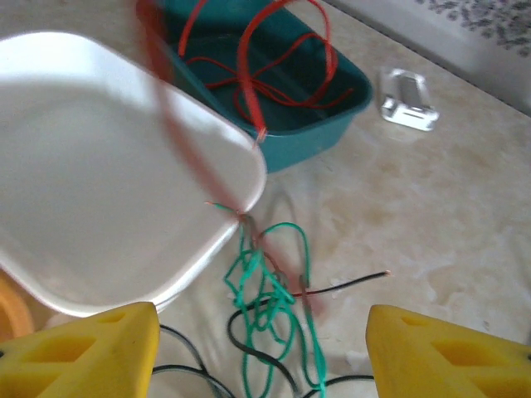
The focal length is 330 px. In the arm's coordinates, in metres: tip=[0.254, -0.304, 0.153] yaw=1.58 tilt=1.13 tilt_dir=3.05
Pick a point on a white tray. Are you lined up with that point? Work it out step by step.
White tray: pixel (108, 223)
Going straight down, the gripper lands at: (216, 389)
Offset right in the picture ≈ -0.093 m
Offset up in the picture ≈ 0.108 m
Picture right, in the arm's axes = (cos(yaw), sin(yaw)) = (cos(1.58), sin(1.58)) = (-0.009, 1.000)
Picture up, in the arm's axes = (-sin(yaw), cos(yaw)) = (-1.000, -0.009)
Move = offset right × picture right + offset up × picture up = -0.093 × (-0.009, 1.000) + 0.108 × (-1.000, -0.009) = (-0.107, -0.094) m
Target = tip + move = (0.254, -0.304) + (-0.107, -0.094) = (0.147, -0.398) m
Distance to move = √((-0.107)² + (-0.094)²) = 0.142 m
Lined up (within 0.02 m)? 0.142 ≥ 0.02, so no
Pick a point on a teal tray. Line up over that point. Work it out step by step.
Teal tray: pixel (301, 133)
Going straight down, the gripper lands at: (216, 389)
Offset right in the picture ≈ 0.044 m
Offset up in the picture ≈ 0.169 m
Picture right, in the arm's axes = (cos(yaw), sin(yaw)) = (cos(1.58), sin(1.58)) = (-0.009, 1.000)
Picture up, in the arm's axes = (-sin(yaw), cos(yaw)) = (-1.000, -0.009)
Move = offset right × picture right + offset up × picture up = 0.044 × (-0.009, 1.000) + 0.169 × (-1.000, -0.009) = (-0.169, 0.042) m
Target = tip + move = (0.254, -0.304) + (-0.169, 0.042) = (0.085, -0.262) m
Distance to move = √((-0.169)² + 0.042²) = 0.174 m
Lined up already (within 0.02 m)? 0.174 ≥ 0.02, so no
